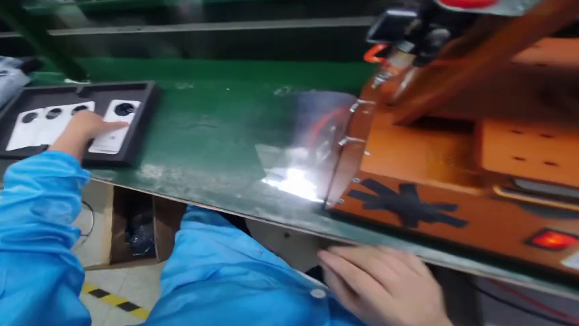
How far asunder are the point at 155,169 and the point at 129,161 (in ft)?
0.18

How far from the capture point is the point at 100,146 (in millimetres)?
353

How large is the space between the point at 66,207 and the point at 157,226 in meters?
0.43

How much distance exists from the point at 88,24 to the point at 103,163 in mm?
1393

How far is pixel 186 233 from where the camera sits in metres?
0.49

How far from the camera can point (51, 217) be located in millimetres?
199

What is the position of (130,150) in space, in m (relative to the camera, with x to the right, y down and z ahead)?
(-0.303, -0.032, 0.355)

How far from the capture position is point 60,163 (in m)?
0.21

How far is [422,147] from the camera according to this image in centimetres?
35.8

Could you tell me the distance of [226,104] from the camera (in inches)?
18.55

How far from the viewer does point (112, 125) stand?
35.0cm

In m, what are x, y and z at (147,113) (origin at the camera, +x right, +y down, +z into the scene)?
(-0.305, -0.149, 0.411)

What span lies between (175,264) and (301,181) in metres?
0.39

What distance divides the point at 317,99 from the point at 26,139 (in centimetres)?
70.5

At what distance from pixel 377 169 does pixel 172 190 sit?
0.31m

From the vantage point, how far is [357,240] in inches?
15.74

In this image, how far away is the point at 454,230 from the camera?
361mm

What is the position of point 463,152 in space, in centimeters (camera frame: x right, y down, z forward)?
(18.4, -1.8, 35.7)
